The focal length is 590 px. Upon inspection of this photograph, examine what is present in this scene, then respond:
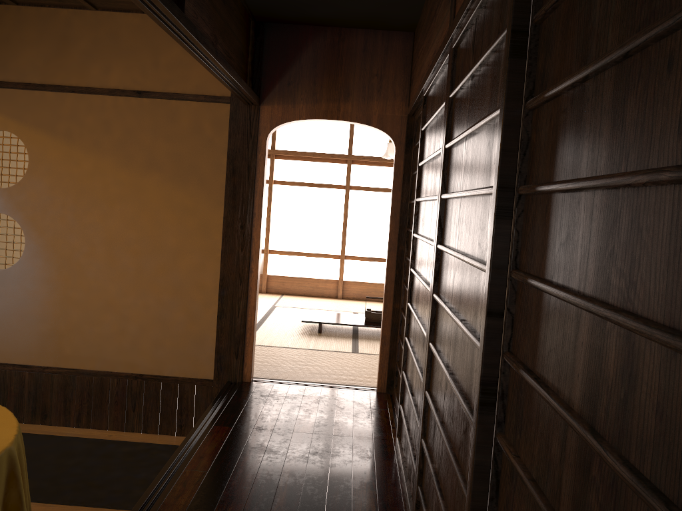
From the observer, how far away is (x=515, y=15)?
1.34 metres

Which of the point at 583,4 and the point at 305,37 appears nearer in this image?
the point at 583,4

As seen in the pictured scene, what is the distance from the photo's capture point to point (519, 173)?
1.35m

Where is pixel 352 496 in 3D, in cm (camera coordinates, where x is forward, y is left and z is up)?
(273, -5, -119)

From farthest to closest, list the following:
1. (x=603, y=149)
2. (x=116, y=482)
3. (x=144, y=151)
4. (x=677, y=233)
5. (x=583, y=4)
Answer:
(x=144, y=151), (x=116, y=482), (x=583, y=4), (x=603, y=149), (x=677, y=233)

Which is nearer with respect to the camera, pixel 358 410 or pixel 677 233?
pixel 677 233

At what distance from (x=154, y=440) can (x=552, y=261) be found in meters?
3.82

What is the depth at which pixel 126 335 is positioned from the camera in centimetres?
431

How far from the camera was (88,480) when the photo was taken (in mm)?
3574

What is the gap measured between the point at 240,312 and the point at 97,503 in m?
1.50

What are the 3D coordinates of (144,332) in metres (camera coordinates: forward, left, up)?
(4.31, 1.43, -0.69)

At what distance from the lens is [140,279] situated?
4.29 meters

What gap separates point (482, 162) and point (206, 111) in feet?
9.83

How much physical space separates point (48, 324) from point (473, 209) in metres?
3.70

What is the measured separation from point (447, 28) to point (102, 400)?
3565mm

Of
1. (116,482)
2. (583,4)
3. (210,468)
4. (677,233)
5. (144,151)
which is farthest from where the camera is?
(144,151)

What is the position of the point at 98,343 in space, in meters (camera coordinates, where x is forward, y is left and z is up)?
(4.33, 1.77, -0.77)

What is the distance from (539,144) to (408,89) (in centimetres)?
302

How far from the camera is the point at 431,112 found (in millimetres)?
2933

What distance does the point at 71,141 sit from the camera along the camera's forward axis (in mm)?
4253

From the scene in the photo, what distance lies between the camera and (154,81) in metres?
4.21

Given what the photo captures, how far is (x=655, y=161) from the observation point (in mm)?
764

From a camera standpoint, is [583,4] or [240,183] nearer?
[583,4]
